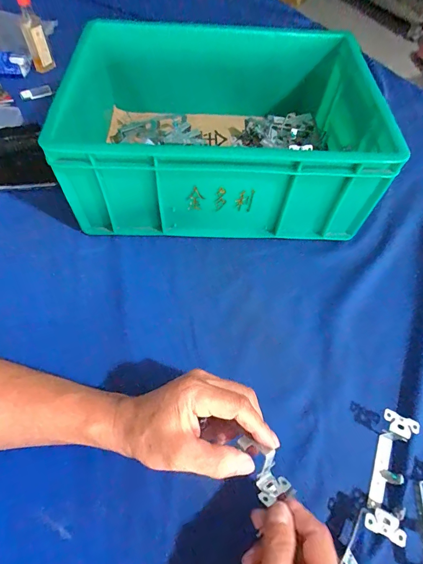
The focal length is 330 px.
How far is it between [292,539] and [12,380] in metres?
0.268

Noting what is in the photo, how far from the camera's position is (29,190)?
492mm

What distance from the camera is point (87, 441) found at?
0.294 metres

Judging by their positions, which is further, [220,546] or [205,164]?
[205,164]

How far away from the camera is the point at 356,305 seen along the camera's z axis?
0.415 m

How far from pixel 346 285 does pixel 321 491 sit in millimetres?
240

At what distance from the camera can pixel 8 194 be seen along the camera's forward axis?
488mm

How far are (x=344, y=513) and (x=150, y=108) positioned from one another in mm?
670

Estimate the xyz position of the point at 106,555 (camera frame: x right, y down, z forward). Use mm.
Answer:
(-97, 251, 302)

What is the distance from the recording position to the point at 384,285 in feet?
1.411

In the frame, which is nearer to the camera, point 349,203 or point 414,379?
point 414,379

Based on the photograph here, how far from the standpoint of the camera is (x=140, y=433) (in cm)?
27.1

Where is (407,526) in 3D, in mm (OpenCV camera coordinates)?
(177, 220, 297)

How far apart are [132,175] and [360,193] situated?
0.275 m

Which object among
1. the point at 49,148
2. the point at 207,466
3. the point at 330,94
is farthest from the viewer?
the point at 330,94

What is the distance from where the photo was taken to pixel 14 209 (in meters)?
0.479

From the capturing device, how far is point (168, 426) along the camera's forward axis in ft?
0.863

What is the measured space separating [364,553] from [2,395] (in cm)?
34.2

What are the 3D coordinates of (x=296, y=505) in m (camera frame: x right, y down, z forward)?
(0.070, 0.184, 0.270)

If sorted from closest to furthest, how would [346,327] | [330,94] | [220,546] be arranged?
1. [220,546]
2. [346,327]
3. [330,94]

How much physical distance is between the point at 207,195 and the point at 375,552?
391 mm

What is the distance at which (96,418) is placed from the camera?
284 mm

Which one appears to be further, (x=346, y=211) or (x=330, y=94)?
(x=330, y=94)
